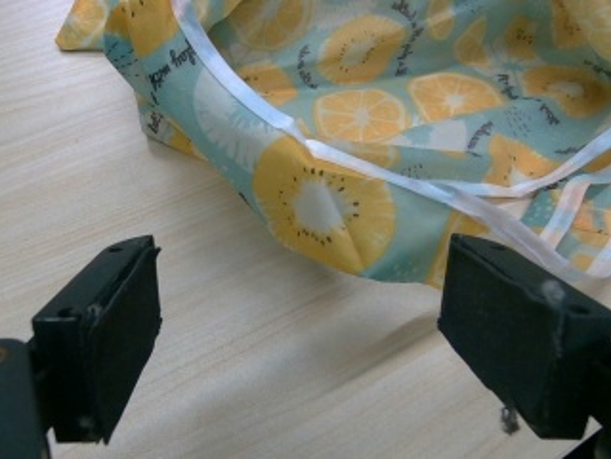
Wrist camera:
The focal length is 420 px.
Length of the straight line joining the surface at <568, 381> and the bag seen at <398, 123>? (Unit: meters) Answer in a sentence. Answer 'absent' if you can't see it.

The bag seen at <398, 123> lies at a distance from the surface at <568, 381> of about 0.162 m.

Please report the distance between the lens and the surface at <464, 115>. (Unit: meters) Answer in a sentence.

The surface at <464, 115> appears at a camera distance of 0.212 m.

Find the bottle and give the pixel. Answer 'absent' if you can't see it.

absent

